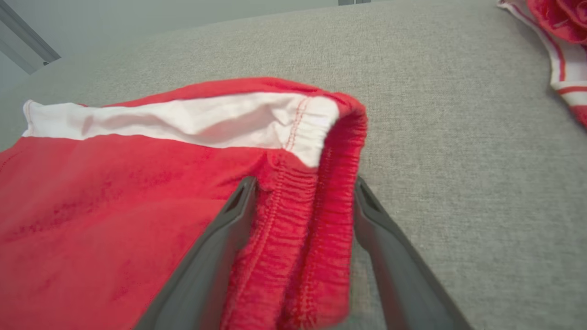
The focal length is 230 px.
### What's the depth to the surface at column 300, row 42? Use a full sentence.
The camera sees the surface at column 300, row 42 at a depth of 218 millimeters.

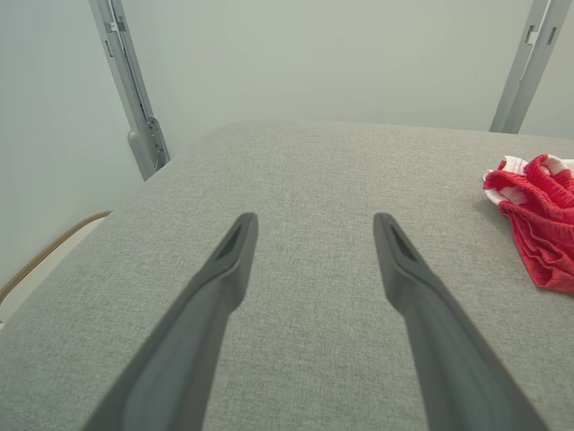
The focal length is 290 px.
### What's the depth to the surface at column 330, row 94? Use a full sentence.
The camera sees the surface at column 330, row 94 at a depth of 747 millimeters.

